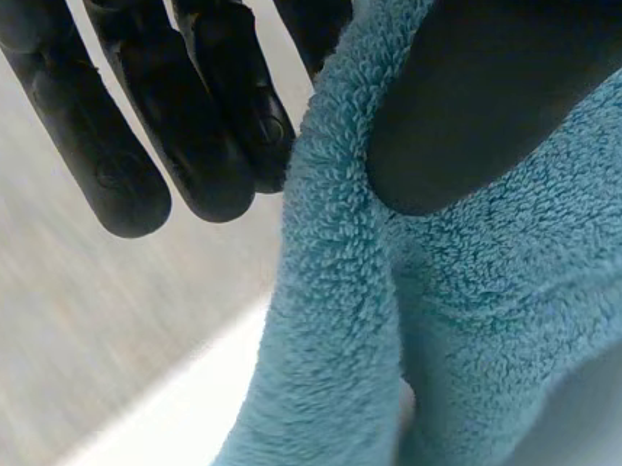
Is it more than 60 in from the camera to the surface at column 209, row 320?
no

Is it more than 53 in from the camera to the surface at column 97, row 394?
no

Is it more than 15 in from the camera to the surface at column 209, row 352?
yes

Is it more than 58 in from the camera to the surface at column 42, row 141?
no

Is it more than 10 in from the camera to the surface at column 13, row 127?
yes

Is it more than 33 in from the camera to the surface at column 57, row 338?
no

